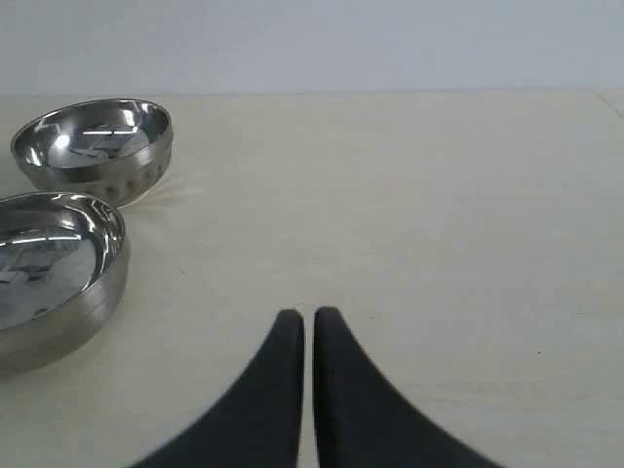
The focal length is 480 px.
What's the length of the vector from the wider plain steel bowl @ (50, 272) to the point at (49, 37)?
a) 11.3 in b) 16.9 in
b)
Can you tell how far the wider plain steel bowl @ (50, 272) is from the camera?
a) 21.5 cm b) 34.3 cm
b)
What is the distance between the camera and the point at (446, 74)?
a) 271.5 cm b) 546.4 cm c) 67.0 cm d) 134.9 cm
c)
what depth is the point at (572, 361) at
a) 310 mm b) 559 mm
a)
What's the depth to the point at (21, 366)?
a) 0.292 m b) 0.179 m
a)
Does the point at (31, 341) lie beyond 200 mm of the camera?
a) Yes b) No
a)
